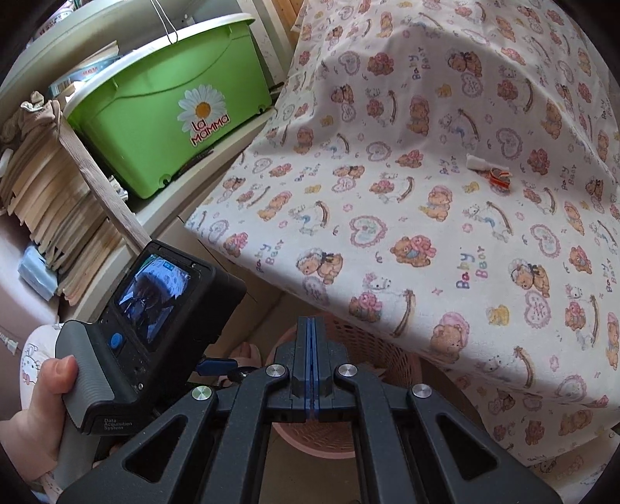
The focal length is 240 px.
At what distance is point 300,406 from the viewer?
68 mm

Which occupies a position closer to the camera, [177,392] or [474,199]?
[177,392]

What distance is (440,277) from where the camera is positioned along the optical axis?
0.481 ft

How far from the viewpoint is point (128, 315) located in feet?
0.36

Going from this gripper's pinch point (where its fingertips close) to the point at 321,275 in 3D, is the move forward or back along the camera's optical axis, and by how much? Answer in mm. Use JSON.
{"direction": "forward", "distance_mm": 49}

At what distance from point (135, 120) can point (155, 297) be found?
37.2cm

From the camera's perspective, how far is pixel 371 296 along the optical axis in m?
0.15

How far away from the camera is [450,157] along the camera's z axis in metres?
0.22

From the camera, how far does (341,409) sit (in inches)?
2.63

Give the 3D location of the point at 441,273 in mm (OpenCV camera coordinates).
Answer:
(92, 8, 148)

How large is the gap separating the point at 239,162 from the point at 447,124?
303 mm

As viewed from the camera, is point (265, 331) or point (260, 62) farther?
point (265, 331)

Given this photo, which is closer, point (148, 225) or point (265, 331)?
point (148, 225)

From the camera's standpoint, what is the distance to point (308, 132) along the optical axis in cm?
29.9

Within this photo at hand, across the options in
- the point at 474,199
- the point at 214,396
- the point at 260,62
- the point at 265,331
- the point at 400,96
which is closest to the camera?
the point at 214,396

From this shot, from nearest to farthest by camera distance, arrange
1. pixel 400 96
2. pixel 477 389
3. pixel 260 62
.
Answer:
pixel 400 96, pixel 477 389, pixel 260 62

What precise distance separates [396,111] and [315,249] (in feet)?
0.64

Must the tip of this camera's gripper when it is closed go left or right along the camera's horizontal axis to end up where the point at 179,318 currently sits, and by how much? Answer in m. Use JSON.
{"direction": "left", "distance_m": 0.064}

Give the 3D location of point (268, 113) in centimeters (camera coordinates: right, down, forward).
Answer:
(-9.7, -35.1, 48.3)

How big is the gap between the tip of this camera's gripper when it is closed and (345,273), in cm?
5.7

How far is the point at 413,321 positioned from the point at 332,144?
0.833ft

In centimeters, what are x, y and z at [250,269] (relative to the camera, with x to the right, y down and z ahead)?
(-5.8, 0.8, 22.8)

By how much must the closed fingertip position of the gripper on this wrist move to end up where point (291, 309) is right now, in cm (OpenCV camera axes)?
(-5.1, 10.1, 54.3)

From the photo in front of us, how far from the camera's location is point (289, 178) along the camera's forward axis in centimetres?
28.5

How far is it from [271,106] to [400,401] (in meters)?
0.65

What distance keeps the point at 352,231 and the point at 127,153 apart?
1.313 feet

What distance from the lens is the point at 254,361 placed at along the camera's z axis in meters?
0.57
